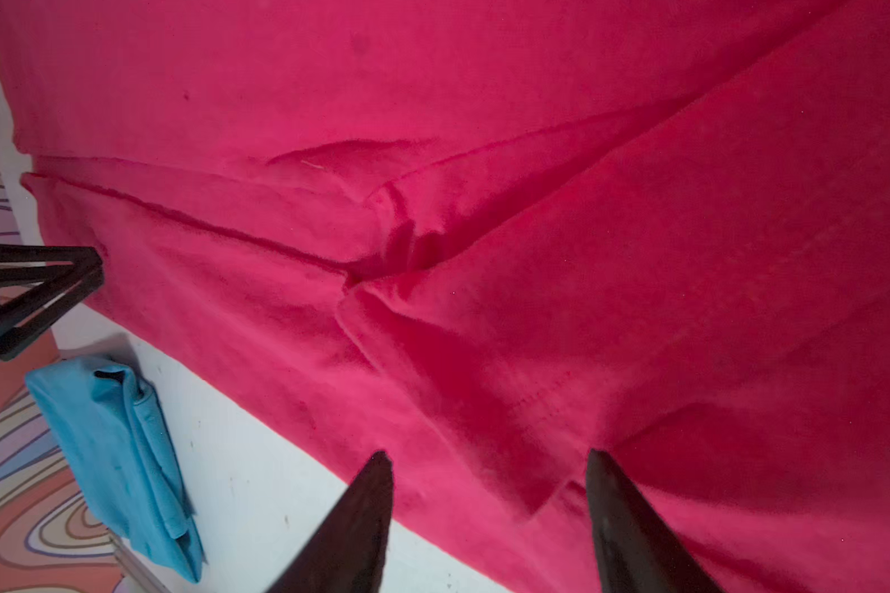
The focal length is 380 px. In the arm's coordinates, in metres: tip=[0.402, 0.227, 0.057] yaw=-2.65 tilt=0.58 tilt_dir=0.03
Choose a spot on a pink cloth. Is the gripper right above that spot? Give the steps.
Pink cloth: at (519, 194)
Where the gripper would land: (528, 415)
Error right in the picture ~ -0.005 m
Error up in the picture ~ 0.062 m
Picture right, in the arm's axes = (cos(yaw), sin(yaw)) = (cos(-2.65), sin(-2.65)) = (-0.882, -0.472)
Picture up, in the arm's axes = (-sin(yaw), cos(yaw)) = (0.472, -0.882)
Move = error right * picture right + error up * picture up = -0.005 * (-0.882, -0.472) + 0.062 * (0.472, -0.882) = (0.034, -0.052) m
Target = tip + move = (0.402, 0.227) + (0.034, -0.052) = (0.436, 0.175) m
Distance to move = sqrt(0.034**2 + (-0.052)**2) = 0.062 m
Lined up (within 0.02 m)? 0.062 >= 0.02, so no
